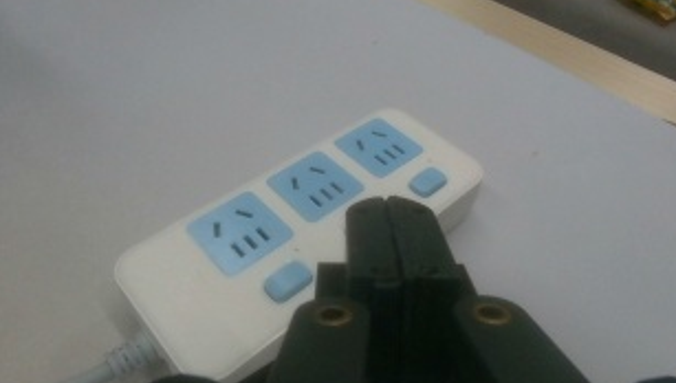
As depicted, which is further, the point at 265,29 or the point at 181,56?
the point at 265,29

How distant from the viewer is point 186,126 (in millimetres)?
292

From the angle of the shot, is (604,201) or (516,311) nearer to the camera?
(516,311)

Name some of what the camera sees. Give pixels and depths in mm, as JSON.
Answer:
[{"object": "power strip", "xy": [304, 238], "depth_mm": 202}]

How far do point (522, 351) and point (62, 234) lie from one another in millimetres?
234

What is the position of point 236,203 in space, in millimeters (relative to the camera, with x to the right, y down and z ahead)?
(-45, 5, 213)

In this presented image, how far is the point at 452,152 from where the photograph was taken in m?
0.24

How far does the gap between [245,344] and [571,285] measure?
0.16 meters

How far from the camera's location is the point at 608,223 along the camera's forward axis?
0.26m

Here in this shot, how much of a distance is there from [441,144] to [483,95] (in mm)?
102

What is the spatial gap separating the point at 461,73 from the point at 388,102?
67mm

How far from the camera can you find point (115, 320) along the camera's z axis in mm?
205

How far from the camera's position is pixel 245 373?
0.553 feet

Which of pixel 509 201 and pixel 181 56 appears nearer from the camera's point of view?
pixel 509 201

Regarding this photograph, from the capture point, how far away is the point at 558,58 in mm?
403

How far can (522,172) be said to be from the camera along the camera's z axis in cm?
28.0

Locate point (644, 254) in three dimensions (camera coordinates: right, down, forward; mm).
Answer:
(159, 33, 245)

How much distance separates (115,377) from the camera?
0.17 meters
